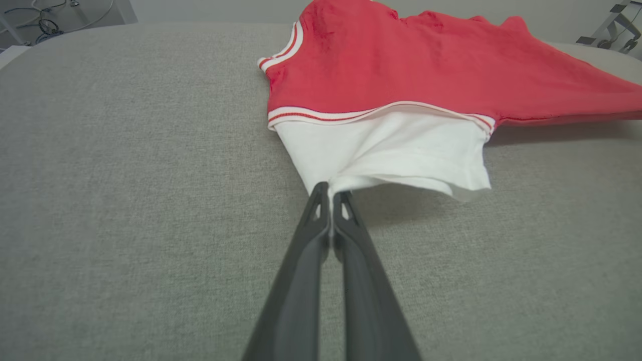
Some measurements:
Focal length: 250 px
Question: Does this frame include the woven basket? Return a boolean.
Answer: False

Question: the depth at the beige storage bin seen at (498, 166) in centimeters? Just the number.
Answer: Can't see any beige storage bin.

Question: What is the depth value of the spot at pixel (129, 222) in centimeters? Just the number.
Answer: 15

